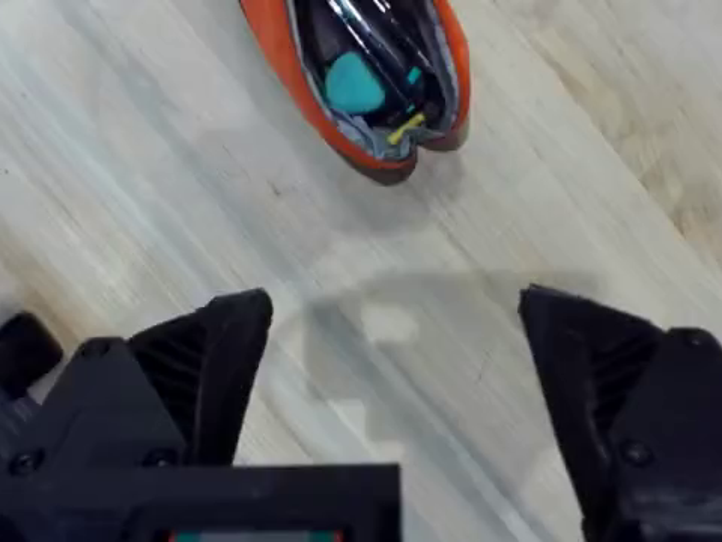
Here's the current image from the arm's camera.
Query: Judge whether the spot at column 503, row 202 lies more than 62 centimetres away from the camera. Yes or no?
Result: no
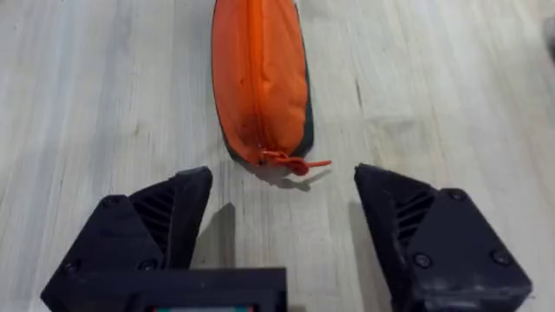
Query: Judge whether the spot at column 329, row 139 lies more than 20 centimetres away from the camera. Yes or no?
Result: yes
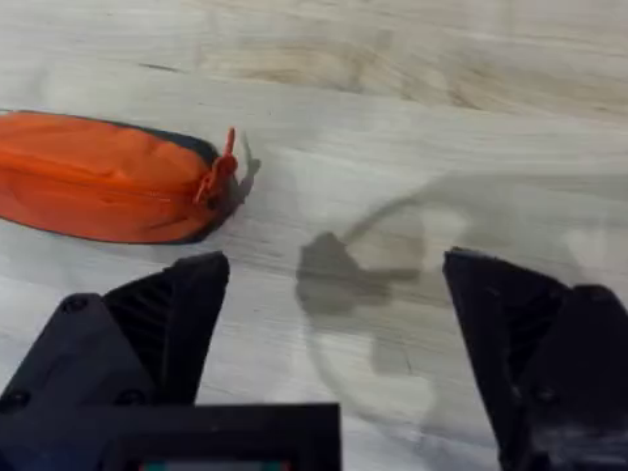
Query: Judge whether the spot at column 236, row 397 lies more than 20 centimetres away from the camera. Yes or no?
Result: yes
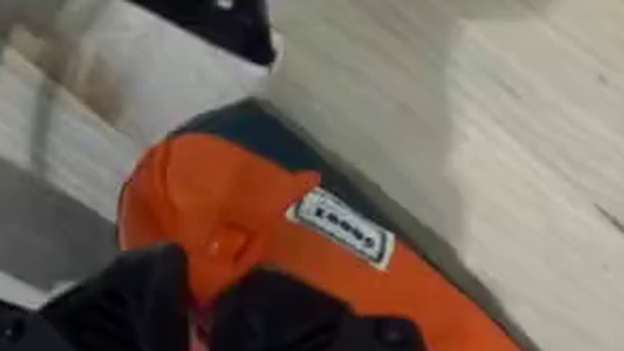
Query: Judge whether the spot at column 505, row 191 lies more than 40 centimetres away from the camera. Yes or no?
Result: no
